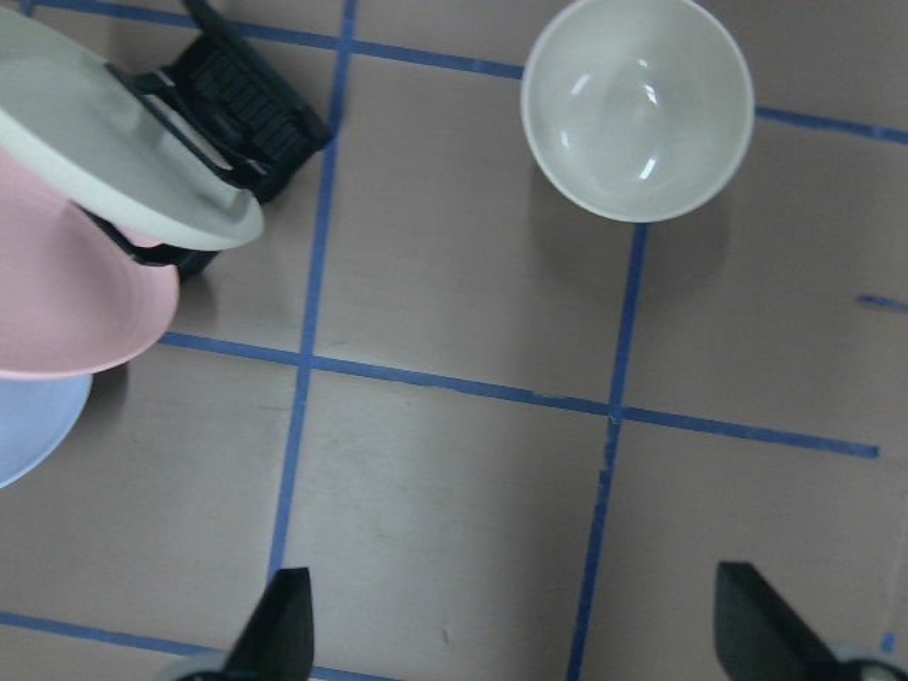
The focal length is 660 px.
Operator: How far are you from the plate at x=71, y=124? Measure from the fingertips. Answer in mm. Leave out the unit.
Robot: 355
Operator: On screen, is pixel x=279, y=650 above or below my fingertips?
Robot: below
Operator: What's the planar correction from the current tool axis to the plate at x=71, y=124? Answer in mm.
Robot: left 229 / up 155
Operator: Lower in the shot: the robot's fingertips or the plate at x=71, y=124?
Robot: the robot's fingertips
